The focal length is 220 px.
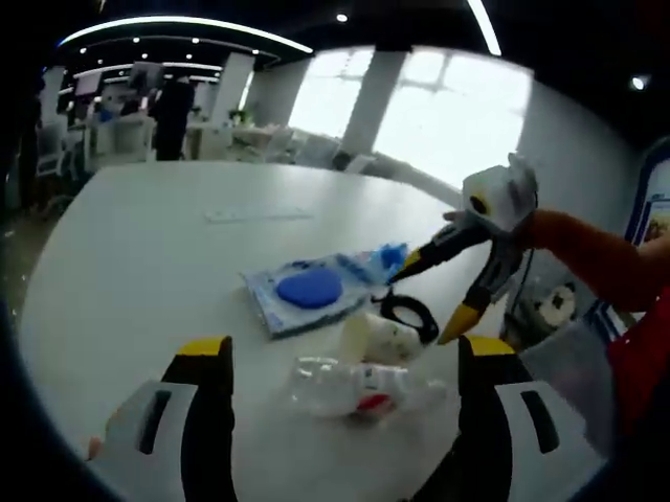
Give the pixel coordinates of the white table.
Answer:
(136, 273)

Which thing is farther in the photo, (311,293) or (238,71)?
(238,71)

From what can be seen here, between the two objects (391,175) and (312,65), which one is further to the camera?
(312,65)

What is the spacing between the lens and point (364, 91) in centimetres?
279.1

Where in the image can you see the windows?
[440, 114]

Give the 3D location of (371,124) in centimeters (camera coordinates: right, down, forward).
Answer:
(39.5, -173.5, 284.6)

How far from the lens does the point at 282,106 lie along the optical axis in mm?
4214

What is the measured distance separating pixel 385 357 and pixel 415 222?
77.4 centimetres

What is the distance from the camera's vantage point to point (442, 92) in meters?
2.069

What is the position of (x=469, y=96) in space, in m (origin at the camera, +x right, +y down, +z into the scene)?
(1.470, -1.739, 1.846)

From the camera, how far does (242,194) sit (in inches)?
24.05

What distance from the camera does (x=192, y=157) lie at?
2440 mm

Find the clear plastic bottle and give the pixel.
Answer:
(356, 388)

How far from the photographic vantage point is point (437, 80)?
2059mm

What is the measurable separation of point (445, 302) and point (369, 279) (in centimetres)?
19.6

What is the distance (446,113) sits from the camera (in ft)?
6.930

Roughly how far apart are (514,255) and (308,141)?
2.682m

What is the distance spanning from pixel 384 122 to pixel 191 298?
3151mm

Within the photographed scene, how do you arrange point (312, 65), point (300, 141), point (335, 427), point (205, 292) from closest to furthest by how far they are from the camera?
point (335, 427) < point (205, 292) < point (300, 141) < point (312, 65)

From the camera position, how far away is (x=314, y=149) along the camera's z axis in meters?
2.484
